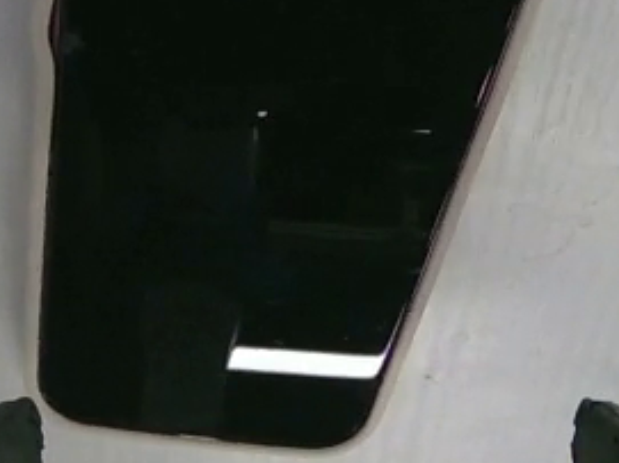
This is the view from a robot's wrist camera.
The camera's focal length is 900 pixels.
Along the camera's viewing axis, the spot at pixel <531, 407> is 208mm out.
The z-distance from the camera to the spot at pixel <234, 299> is 176mm.
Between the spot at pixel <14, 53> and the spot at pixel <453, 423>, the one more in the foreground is the spot at pixel <14, 53>.
